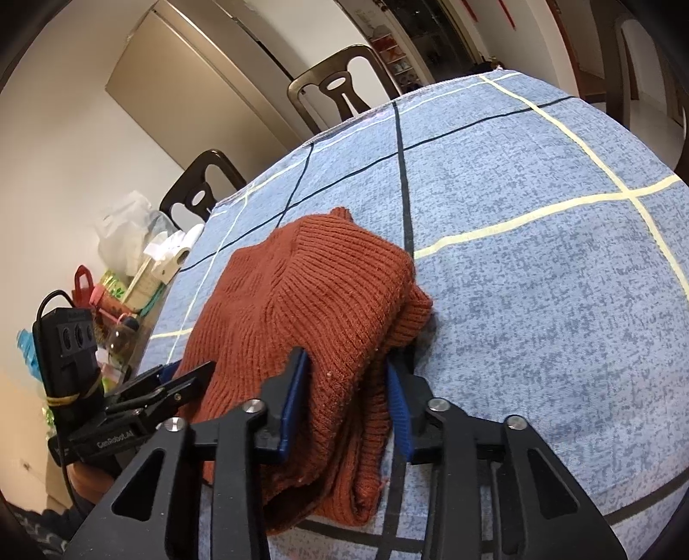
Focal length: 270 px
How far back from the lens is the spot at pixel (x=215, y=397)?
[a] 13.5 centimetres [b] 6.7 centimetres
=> [a]
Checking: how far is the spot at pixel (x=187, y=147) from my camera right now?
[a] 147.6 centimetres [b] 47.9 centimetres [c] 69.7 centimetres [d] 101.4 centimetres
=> [d]
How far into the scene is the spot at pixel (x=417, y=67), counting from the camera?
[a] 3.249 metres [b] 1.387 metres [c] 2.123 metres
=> [c]
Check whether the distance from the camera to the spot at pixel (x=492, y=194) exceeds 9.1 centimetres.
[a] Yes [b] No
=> [a]
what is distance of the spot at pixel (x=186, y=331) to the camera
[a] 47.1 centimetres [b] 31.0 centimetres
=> [b]
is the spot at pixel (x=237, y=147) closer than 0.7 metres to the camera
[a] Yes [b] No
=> [b]
